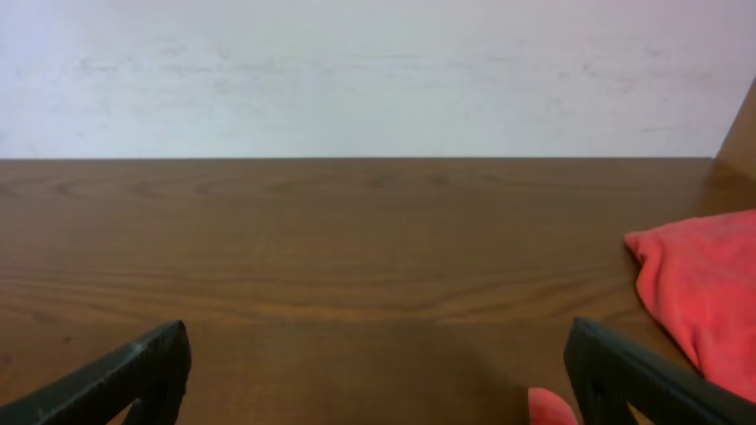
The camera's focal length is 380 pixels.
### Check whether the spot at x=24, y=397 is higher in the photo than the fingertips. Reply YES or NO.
NO

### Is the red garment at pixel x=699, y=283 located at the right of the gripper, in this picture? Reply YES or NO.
YES

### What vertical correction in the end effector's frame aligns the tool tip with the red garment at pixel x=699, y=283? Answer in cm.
down: 13.2cm

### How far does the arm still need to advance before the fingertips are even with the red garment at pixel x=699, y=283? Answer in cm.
21.6cm

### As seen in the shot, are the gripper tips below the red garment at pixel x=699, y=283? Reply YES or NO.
YES

